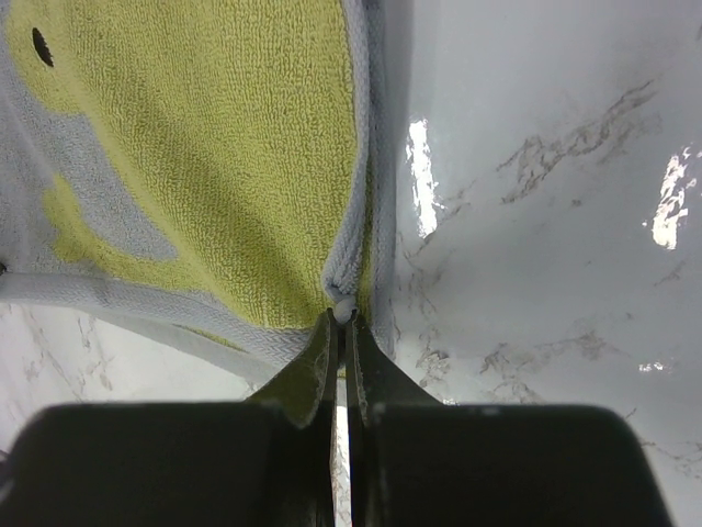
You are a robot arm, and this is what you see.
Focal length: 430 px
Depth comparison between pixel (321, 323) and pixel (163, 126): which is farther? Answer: Pixel (163, 126).
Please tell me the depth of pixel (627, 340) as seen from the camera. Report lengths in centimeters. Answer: 11.4 centimeters.
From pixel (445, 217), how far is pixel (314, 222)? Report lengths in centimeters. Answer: 4.2 centimeters.
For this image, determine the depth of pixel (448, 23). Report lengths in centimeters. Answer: 10.8 centimeters.
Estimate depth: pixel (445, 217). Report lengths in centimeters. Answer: 12.7 centimeters.
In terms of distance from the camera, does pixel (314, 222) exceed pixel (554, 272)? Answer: Yep.
